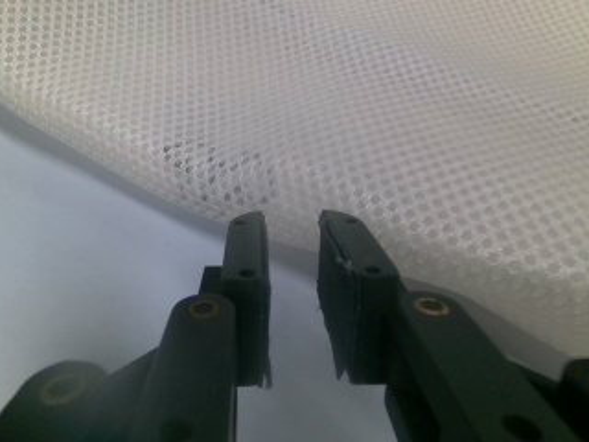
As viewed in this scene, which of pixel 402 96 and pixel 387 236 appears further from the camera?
pixel 402 96

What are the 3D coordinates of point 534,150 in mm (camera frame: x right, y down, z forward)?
(94, -28, 167)

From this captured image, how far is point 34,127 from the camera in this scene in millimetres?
166

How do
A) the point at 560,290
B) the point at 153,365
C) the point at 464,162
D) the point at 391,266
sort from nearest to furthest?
1. the point at 153,365
2. the point at 391,266
3. the point at 560,290
4. the point at 464,162

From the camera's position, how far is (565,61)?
0.209 m

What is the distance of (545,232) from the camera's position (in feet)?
0.405

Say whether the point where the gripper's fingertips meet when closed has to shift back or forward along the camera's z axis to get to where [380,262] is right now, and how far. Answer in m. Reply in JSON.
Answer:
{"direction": "back", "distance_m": 0.032}

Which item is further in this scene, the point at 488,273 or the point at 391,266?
the point at 488,273

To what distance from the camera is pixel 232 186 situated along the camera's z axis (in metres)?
0.129

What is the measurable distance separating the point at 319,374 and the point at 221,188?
6.8 centimetres

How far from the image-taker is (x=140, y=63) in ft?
0.546

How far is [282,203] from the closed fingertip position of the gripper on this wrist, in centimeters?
2.0

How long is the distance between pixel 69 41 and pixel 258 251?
14.6 cm

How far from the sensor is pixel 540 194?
0.458 feet

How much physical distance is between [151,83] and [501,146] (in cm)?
14.3

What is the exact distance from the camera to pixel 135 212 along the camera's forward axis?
0.150 m

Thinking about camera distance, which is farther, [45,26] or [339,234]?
[45,26]

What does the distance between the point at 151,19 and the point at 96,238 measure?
0.109 m

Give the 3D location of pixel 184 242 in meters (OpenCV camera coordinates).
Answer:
(-0.040, 0.008, 0.144)

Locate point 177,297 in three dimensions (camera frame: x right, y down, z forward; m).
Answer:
(-0.041, 0.027, 0.137)

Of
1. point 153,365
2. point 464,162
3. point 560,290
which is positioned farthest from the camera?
point 464,162

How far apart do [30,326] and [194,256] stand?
0.061 m

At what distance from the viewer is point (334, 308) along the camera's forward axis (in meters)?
0.088

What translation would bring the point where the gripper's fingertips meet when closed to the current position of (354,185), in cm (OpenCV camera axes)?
(2.1, -1.8, 1.8)

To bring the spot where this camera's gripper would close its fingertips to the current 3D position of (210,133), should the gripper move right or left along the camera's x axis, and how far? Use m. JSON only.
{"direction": "left", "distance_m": 0.029}

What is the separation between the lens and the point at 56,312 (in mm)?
133

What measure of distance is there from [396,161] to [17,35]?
162 millimetres
